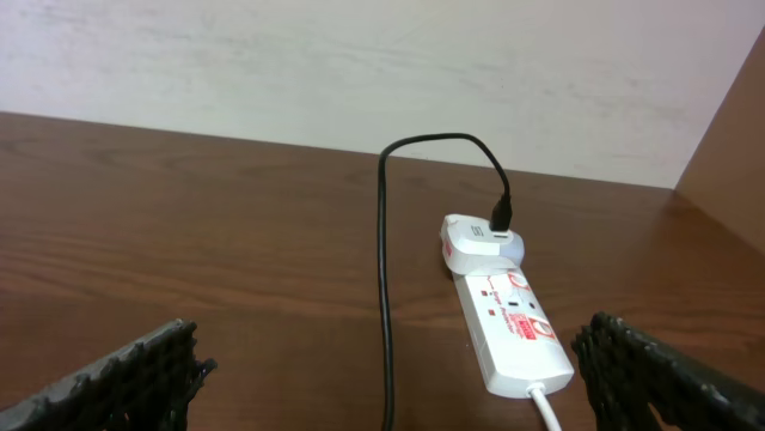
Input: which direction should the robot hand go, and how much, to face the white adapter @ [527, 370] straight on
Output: right 10.3 centimeters and down 14.1 centimeters
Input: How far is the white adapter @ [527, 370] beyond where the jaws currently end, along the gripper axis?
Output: 12.9 centimeters
